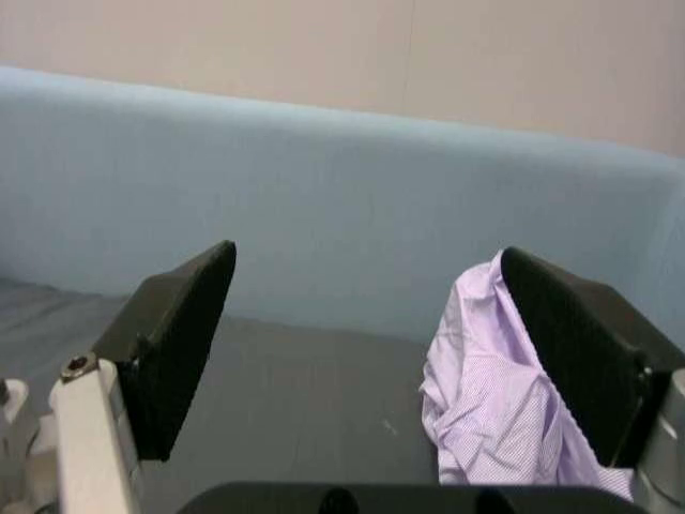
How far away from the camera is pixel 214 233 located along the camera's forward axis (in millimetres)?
800

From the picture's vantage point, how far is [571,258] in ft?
2.459

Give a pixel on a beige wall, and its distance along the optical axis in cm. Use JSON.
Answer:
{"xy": [321, 44], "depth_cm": 74.4}

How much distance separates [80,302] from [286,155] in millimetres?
517

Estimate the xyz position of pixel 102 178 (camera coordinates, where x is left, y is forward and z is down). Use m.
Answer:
(0.539, 0.779, -0.140)

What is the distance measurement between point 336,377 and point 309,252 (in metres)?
0.251

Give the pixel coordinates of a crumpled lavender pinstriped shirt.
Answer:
[487, 376]

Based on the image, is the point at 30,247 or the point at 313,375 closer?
the point at 313,375

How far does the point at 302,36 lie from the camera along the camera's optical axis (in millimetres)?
743

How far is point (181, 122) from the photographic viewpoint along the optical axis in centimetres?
73.7

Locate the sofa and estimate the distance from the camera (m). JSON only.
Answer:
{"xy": [321, 215], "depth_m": 0.773}

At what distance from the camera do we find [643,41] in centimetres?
70.8

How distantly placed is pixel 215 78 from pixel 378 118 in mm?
375

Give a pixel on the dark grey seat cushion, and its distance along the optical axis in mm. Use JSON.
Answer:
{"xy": [288, 417], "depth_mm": 532}

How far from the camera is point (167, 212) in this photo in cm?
79.2

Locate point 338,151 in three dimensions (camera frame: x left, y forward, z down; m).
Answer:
(0.002, 0.738, -0.174)

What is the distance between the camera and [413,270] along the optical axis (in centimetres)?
78.7

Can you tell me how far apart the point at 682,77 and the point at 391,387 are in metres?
0.780

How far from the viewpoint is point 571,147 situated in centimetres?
71.2
